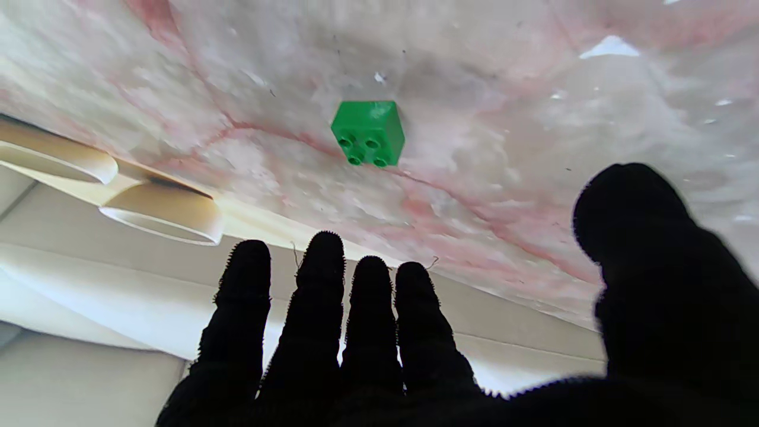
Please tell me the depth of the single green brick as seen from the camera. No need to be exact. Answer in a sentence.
It's roughly 7 inches from the lens.
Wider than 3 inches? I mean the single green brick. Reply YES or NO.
NO.
